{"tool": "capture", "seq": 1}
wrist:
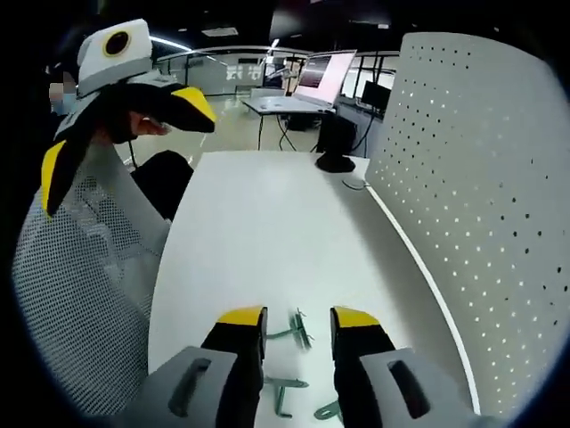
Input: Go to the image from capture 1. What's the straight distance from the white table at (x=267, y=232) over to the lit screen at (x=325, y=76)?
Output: 24.8 inches
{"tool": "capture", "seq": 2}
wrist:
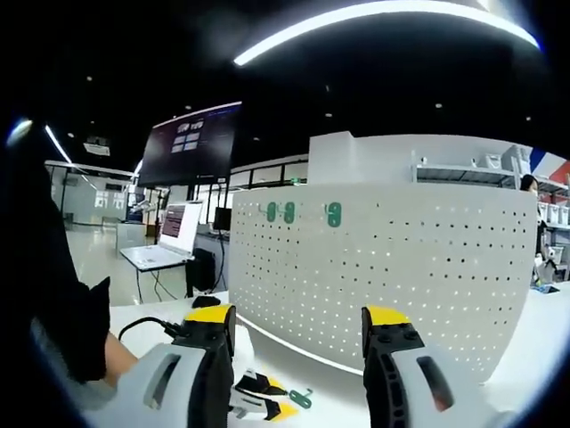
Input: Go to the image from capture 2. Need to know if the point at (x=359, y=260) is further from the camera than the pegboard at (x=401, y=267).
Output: Yes
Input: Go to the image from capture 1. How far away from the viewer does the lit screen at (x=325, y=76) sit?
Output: 21.4 inches
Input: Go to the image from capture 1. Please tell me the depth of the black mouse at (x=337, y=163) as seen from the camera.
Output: 17.6 inches
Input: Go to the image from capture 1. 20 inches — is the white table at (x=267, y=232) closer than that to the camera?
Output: Yes
